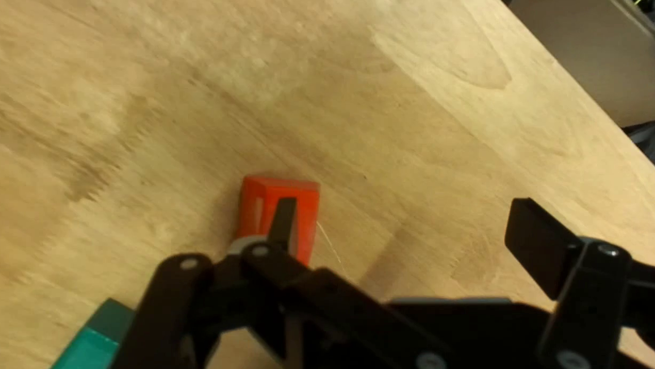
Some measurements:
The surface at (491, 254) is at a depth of 9.5 inches.
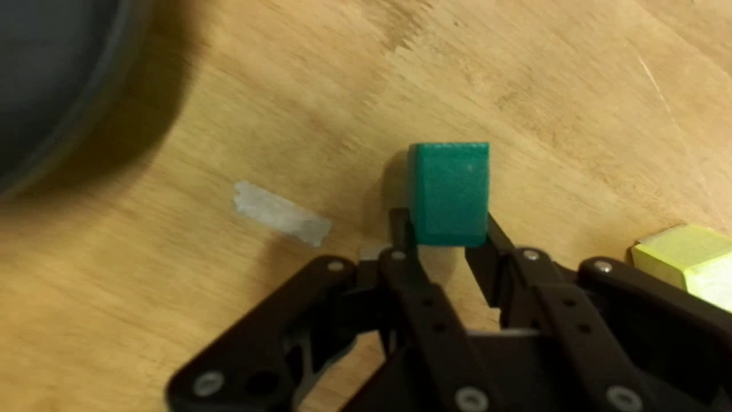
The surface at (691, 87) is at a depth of 7.6 inches.
